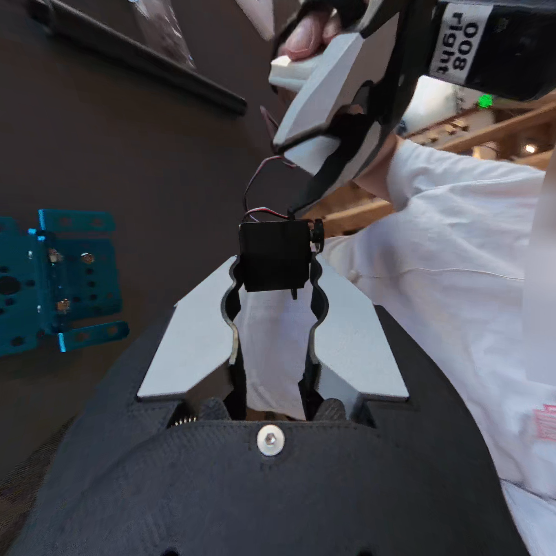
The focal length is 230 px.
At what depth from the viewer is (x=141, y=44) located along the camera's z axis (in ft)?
0.560

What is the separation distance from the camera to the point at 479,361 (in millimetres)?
183

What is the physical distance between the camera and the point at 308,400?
20.0 cm

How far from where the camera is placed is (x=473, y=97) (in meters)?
4.927

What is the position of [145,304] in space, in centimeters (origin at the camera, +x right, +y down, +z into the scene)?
(-8.7, 1.7, 15.2)

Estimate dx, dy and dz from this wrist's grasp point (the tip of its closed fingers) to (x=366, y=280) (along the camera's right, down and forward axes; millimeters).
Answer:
(98, 17, 105)

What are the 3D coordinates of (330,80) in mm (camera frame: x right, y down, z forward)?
(25, -95, 112)

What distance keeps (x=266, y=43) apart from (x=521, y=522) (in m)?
0.529

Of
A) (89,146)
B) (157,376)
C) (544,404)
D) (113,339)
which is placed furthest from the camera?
(544,404)

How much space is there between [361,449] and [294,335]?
0.187m

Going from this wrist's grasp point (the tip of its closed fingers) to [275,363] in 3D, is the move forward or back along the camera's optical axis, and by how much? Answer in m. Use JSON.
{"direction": "forward", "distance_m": 0.085}

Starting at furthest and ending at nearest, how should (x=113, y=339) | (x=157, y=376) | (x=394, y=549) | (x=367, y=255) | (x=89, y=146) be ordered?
(x=367, y=255)
(x=89, y=146)
(x=113, y=339)
(x=157, y=376)
(x=394, y=549)

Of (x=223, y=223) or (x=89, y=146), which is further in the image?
(x=223, y=223)

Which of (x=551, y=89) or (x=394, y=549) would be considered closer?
(x=394, y=549)

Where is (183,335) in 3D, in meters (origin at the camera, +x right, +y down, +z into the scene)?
(-0.033, 0.020, 0.081)

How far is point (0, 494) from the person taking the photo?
0.318 feet

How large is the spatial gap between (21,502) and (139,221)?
14.7cm

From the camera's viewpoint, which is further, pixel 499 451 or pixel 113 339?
pixel 499 451

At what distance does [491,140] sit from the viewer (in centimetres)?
256.9

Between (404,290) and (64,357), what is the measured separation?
0.259 meters

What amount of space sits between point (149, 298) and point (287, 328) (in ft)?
0.431

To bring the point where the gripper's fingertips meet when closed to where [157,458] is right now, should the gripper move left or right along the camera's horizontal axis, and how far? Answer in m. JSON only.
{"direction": "left", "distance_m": 0.024}

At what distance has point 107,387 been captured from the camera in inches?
2.56

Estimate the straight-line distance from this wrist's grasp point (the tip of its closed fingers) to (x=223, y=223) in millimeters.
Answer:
87

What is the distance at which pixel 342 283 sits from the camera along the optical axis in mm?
107

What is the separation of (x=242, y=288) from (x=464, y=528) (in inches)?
8.82

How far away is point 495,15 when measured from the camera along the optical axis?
13.7cm
